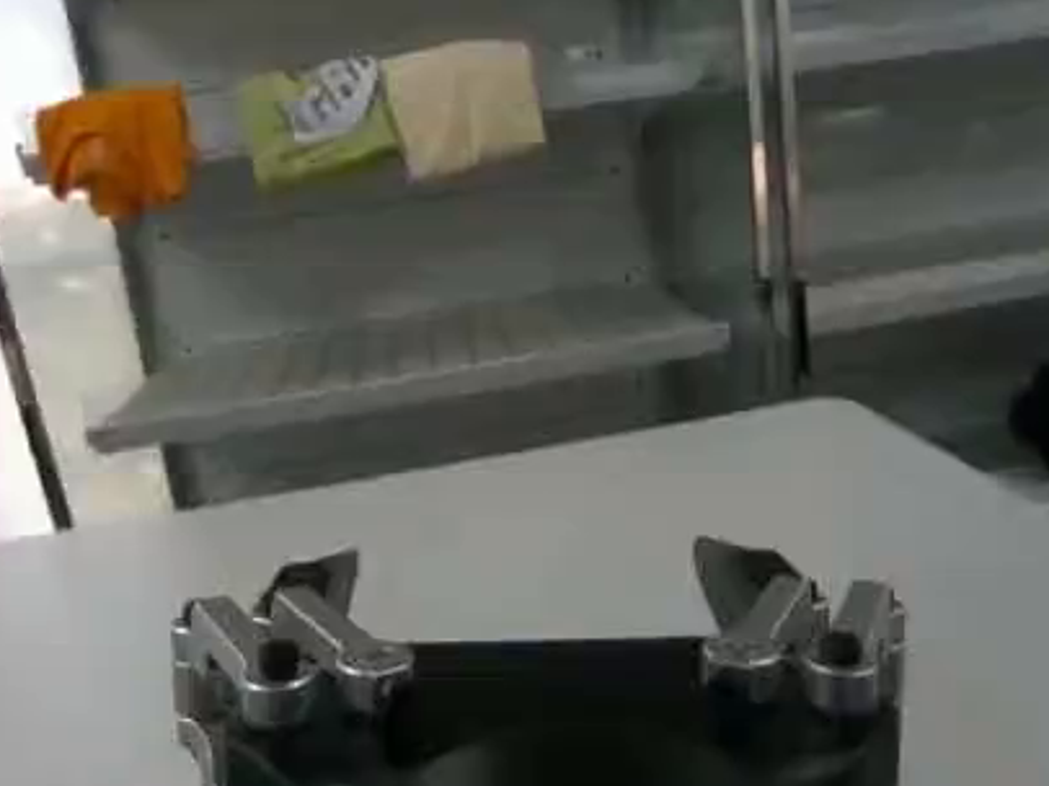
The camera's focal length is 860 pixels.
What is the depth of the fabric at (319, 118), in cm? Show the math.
Physical span ≈ 17.8 cm
Opposite edges: (246, 136), (382, 103)
Span in the image = √((382 - 246)² + (136 - 103)²) = 140 px
Depth = focal length · physical span / span in the image = 860 · 17.8 / 140 = 109.3 cm
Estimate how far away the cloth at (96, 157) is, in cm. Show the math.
Physical span ≈ 18.7 cm
Opposite edges: (44, 167), (189, 141)
Span in the image = √((189 - 44)² + (167 - 141)²) = 147 px
Depth = focal length · physical span / span in the image = 860 · 18.7 / 147 = 109.4 cm
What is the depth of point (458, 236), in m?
1.526
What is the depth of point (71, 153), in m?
1.075
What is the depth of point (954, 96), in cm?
153.7
